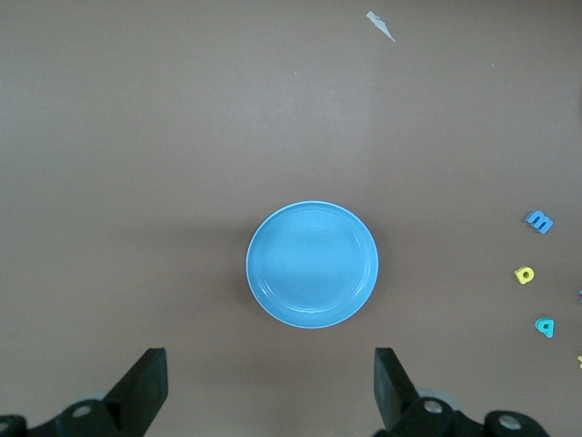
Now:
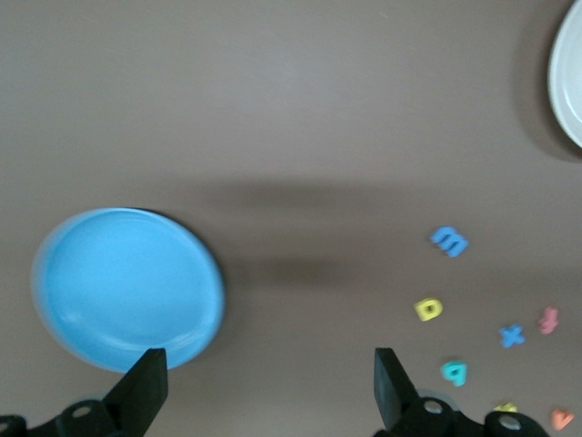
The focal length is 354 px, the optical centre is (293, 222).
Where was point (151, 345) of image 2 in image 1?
[316, 309]
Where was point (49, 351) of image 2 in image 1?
[237, 317]
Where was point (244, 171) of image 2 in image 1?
[392, 174]
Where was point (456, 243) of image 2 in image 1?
[544, 223]
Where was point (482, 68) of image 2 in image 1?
[560, 96]
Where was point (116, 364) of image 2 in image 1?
[294, 323]
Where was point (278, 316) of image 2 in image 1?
[412, 283]
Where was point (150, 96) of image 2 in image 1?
[329, 122]
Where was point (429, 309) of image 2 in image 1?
[525, 274]
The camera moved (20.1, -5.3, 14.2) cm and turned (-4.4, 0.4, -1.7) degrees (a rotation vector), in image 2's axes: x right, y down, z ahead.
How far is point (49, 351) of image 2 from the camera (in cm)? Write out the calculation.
Match in image 1: (237, 317)
Lens distortion: small
With the camera's turn undone = (237, 317) rotated by (4.4, -0.4, 1.7) degrees = (233, 287)
Parallax in x = 233 - 49 = 184 px
Pixels from centre = 233 - 293 = -60 px
Depth = (focal length * move right - pixels from centre * move ahead) / parallax = (354 * 20.1 - (-60) * 14.2) / 184 = (7115.4 - (-852)) / 184 = 7967.4 / 184 = 43.3 cm
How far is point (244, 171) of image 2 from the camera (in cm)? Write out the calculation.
Match in image 1: (392, 174)
Lens distortion: small
With the camera's turn undone = (392, 174) rotated by (4.4, -0.4, 1.7) degrees = (392, 149)
Parallax in x = 392 - 244 = 148 px
Pixels from centre = 392 - 293 = 99 px
Depth = (focal length * move right - pixels from centre * move ahead) / parallax = (354 * 20.1 - 99 * 14.2) / 148 = (7115.4 - 1405.8) / 148 = 5709.6 / 148 = 38.6 cm
